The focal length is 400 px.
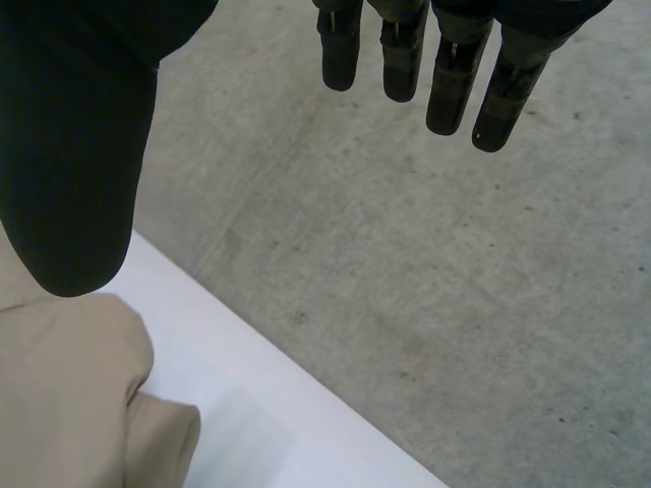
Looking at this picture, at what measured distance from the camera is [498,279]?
632mm

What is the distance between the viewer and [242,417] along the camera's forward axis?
20.02 inches

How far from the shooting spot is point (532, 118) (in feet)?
1.987

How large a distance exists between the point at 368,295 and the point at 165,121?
1.619 ft

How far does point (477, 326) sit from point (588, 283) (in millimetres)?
176

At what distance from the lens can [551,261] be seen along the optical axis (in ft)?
2.009

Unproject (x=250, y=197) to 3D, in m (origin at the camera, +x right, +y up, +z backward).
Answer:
(-0.127, 0.077, -0.719)

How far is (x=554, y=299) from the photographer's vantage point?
615mm

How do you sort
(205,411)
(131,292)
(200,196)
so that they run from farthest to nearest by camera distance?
(200,196)
(131,292)
(205,411)

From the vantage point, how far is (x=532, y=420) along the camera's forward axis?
0.634m

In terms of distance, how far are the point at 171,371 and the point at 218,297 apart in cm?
25.2

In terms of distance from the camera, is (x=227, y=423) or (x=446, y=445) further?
(x=446, y=445)

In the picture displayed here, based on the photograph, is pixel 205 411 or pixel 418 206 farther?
pixel 418 206

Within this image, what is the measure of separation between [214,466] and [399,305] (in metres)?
0.374

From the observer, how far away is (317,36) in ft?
2.211

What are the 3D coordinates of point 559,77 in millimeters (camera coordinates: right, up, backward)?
(356, 244, -594)

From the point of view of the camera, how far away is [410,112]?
0.647m

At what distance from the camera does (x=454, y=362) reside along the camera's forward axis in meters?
0.657

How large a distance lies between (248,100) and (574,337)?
66.0 centimetres

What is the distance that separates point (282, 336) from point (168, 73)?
1.734 ft

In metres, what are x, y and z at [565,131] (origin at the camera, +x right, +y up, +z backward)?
(0.365, 0.164, -0.597)

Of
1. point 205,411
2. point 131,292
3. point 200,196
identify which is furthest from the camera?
point 200,196
